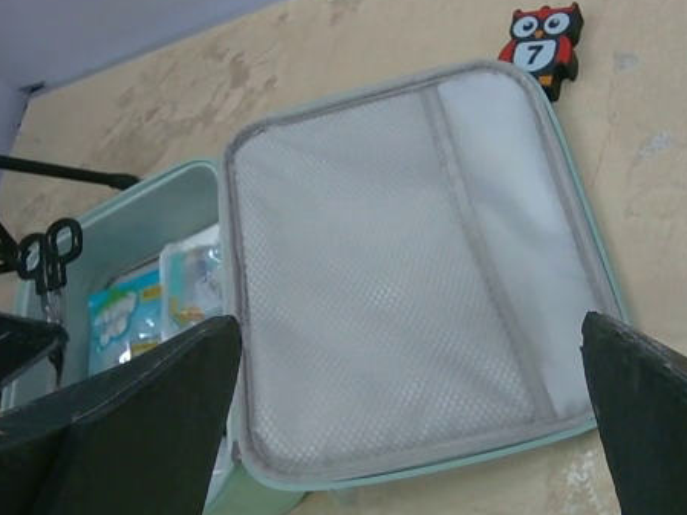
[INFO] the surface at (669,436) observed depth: 93 mm
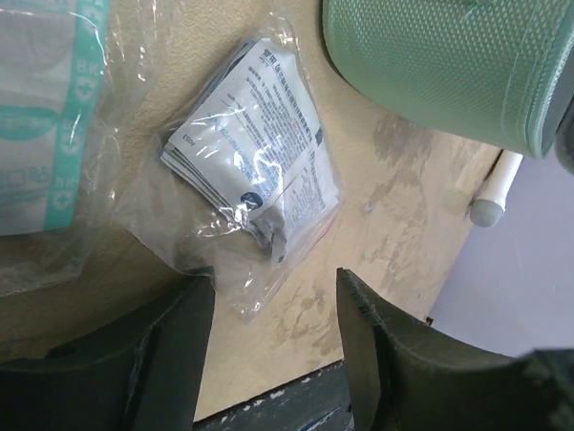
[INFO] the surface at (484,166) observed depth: 561 mm
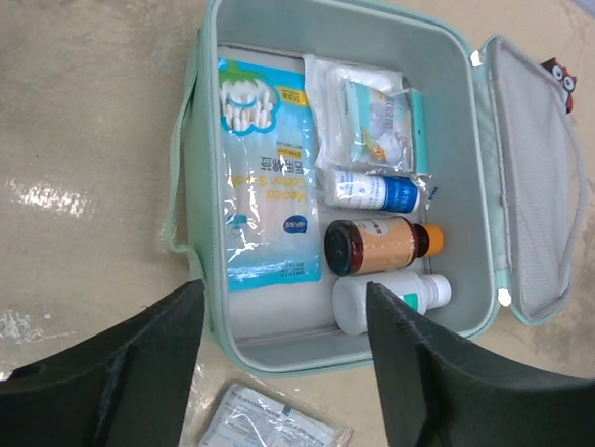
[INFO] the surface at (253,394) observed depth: 294 mm
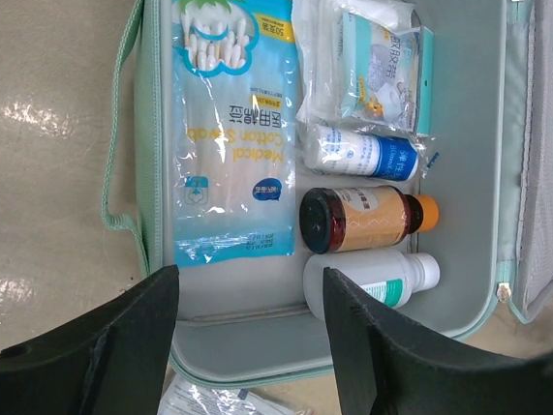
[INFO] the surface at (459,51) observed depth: 271 mm
